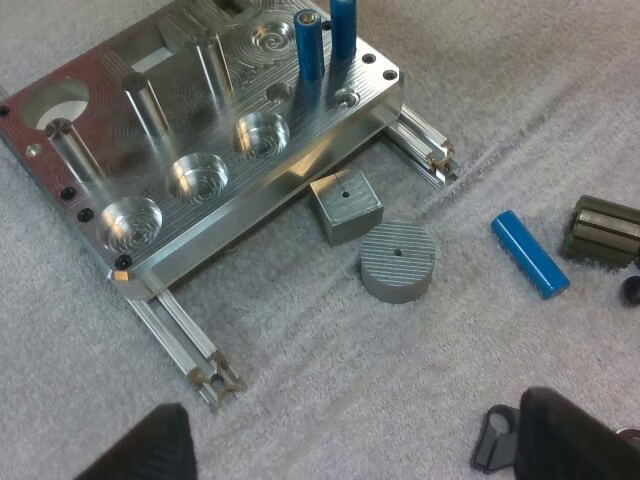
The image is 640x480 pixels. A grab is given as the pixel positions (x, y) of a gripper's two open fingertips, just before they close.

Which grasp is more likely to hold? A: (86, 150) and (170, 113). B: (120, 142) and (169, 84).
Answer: B

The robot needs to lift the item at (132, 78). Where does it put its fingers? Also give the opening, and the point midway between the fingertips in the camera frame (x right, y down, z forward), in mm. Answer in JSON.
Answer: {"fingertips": [[122, 125], [177, 103]], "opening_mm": 39, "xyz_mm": [-122, -91, 408]}

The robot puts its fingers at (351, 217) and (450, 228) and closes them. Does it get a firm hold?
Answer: No

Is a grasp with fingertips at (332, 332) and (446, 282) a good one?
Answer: No

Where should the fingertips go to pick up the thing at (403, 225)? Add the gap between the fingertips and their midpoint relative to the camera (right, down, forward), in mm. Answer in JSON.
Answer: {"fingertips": [[344, 262], [448, 273]], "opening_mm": 71, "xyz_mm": [44, 12, 417]}

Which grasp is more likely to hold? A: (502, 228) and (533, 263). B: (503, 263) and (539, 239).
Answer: B

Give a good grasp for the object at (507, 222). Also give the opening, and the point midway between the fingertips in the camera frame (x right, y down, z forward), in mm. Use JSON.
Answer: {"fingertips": [[493, 214], [560, 305]], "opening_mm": 79, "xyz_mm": [132, 5, 419]}

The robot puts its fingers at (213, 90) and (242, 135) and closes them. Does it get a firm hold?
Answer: No

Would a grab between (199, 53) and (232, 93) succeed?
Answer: Yes

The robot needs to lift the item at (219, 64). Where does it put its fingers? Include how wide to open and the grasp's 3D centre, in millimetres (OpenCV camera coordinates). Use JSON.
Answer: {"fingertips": [[188, 80], [242, 66]], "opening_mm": 38, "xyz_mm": [-81, -123, 424]}

